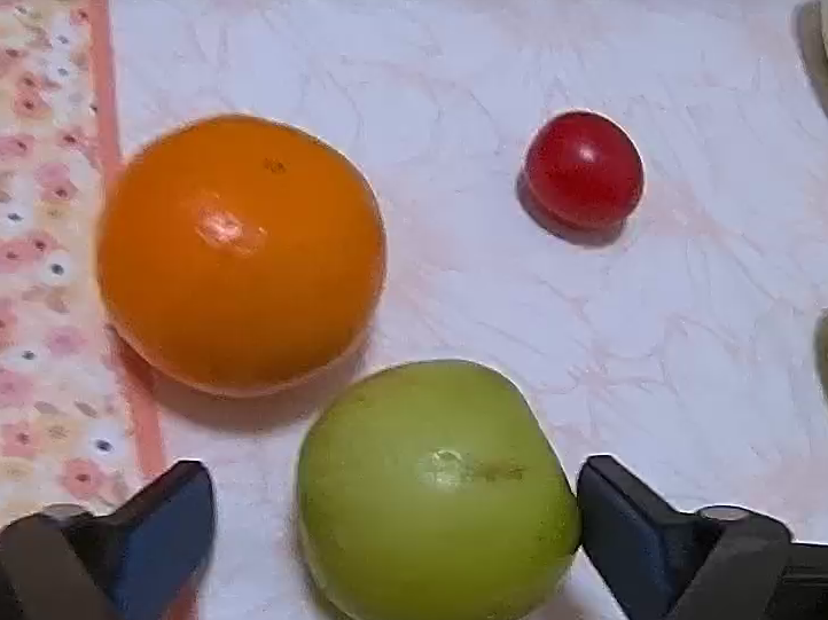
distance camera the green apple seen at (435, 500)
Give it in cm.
About 12.9 centimeters
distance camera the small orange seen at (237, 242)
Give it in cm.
About 15.2 centimeters
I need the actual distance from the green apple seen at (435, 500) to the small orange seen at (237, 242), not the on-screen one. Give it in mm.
About 58 millimeters
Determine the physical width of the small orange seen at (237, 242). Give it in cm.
About 5.6 centimeters
